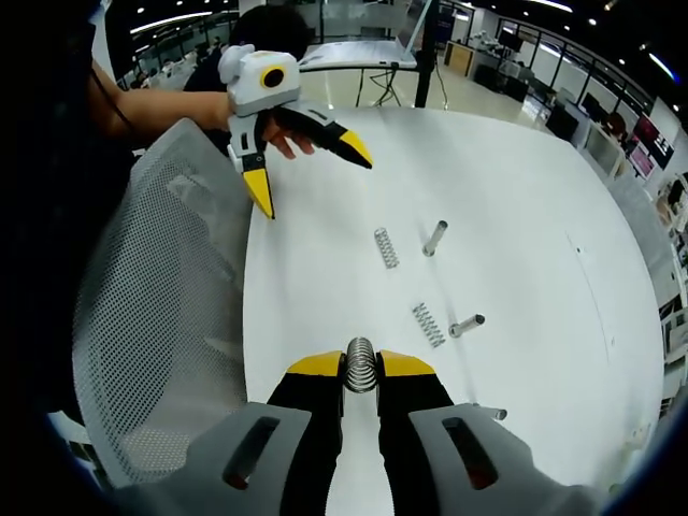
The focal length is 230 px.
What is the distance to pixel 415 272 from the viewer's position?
0.266m

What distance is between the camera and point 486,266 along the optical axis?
27.1 centimetres

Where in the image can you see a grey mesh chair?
[161,300]

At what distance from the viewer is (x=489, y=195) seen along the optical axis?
34.4cm

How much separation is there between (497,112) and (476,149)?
3370mm

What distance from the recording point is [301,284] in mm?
259

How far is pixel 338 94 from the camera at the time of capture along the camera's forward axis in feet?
6.837

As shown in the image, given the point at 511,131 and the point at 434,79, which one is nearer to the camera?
the point at 511,131

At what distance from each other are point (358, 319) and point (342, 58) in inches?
20.14

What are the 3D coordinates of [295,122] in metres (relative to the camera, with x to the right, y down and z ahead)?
(-0.065, -0.150, 0.220)

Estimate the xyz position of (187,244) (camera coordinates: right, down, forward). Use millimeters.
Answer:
(-205, -13, 230)

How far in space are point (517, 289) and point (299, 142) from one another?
0.348 m

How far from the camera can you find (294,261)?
27.4 cm

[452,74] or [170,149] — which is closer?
[170,149]

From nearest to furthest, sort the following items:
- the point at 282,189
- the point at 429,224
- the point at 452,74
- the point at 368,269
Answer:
the point at 368,269, the point at 429,224, the point at 282,189, the point at 452,74

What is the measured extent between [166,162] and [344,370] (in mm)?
294

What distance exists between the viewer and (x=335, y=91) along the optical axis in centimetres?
213.6

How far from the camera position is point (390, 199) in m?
0.328
